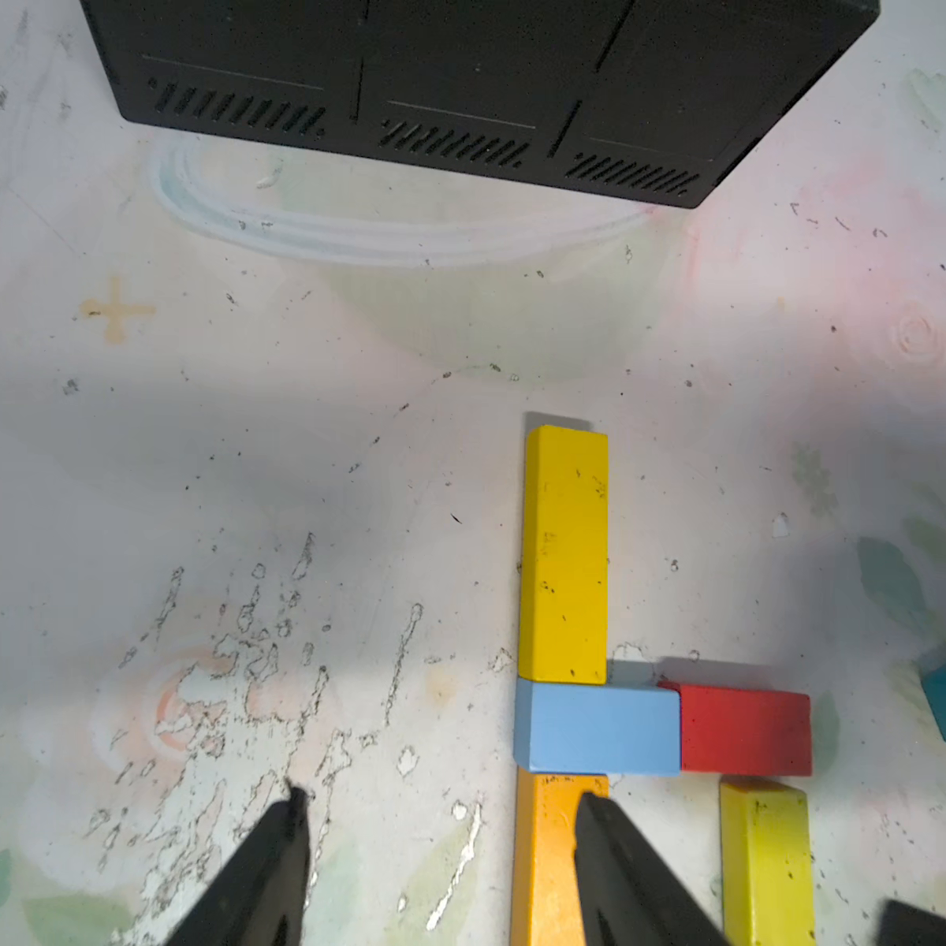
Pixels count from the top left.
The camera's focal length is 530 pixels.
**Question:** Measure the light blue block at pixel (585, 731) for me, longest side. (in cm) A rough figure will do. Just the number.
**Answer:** 6

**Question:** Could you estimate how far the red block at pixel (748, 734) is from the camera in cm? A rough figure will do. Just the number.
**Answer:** 20

